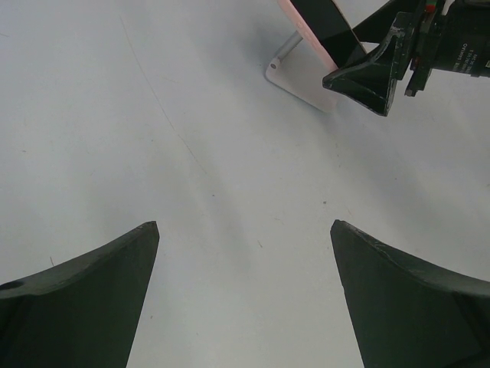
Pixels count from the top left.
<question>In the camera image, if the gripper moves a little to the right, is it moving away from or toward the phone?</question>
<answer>Toward.</answer>
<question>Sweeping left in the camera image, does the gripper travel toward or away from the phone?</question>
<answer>Away from.</answer>
